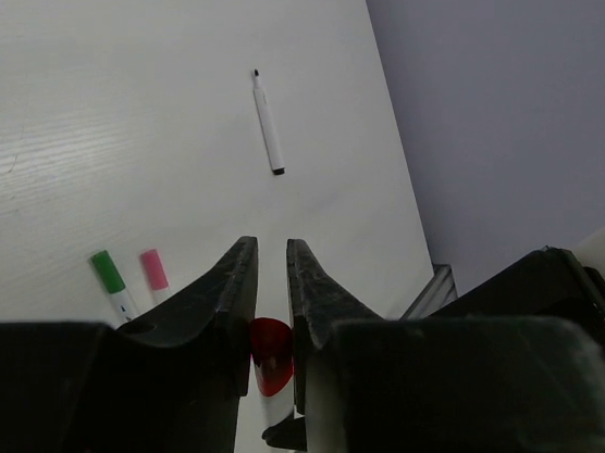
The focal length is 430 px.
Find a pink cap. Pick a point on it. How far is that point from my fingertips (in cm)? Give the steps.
Where the fingertips would meet: pixel (271, 244), depth ≈ 14.9 cm
Pink cap: pixel (150, 260), depth ≈ 32.8 cm
Forward = object depth − fingertip depth = 32.8 − 14.9 = 17.9 cm
Right of the fingertips ≈ -10.0 cm
Down from the fingertips ≈ 3.2 cm
Distance = √(forward² + right² + down²) = √(17.9² + (-10.0)² + 3.2²) = 20.8 cm
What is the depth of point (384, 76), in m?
0.720
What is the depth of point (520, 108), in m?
0.615
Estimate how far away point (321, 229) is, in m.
0.502
